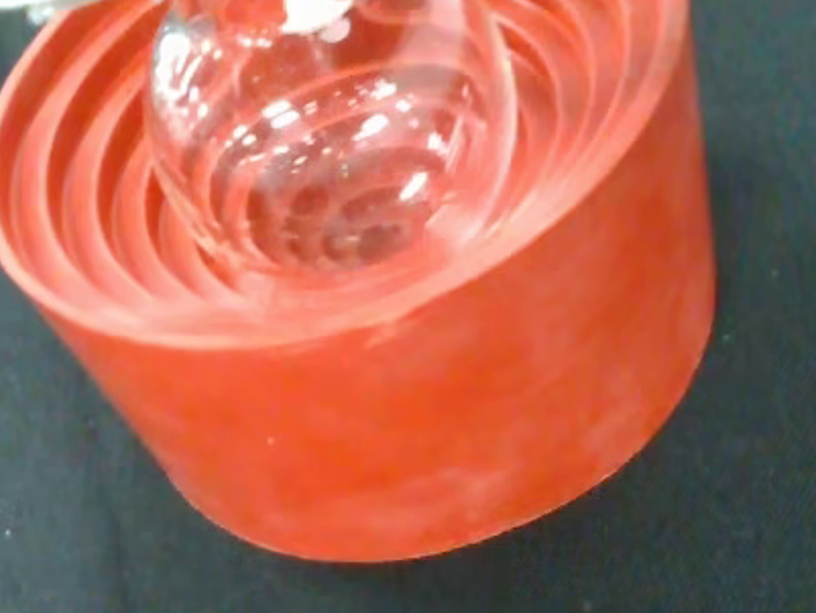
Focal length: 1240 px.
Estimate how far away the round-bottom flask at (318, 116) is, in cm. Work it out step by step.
Actual span ≈ 4.8 cm
Endpoints: (147, 116), (515, 116)
Apparent span = 515 - 147 = 368 px
Distance from the camera = focal length × actual span / apparent span = 1240 × 4.8 / 368 = 16.2 cm
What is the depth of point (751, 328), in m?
0.180
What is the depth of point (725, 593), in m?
0.158
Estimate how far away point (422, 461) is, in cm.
15.5
